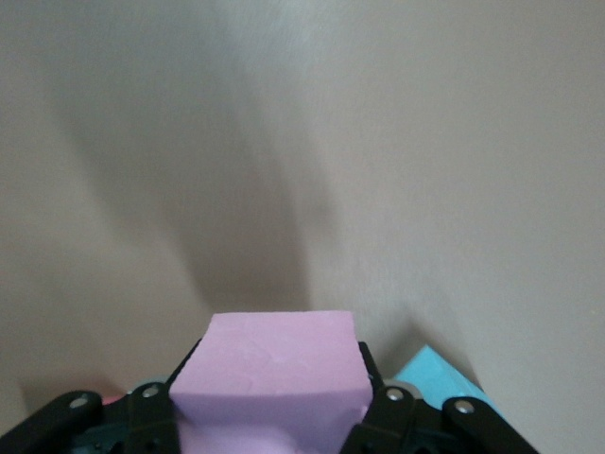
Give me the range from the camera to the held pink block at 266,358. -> Depth: 0.127 m.
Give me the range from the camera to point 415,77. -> Depth: 0.227 m.
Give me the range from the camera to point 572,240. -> Depth: 0.241 m.
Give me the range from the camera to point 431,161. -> Depth: 0.234 m.
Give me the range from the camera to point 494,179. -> Depth: 0.235 m.
